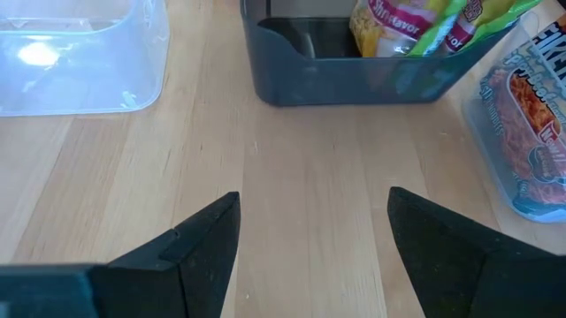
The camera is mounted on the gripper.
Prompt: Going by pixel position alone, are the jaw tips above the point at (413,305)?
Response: yes

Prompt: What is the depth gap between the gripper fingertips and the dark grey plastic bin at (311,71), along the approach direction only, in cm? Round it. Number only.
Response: 13

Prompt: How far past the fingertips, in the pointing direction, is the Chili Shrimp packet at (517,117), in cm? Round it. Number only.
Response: 11

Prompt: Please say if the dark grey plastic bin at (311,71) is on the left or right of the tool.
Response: right

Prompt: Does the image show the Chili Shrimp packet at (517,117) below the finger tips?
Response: no

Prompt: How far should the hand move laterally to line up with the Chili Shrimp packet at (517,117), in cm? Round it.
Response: right: 16

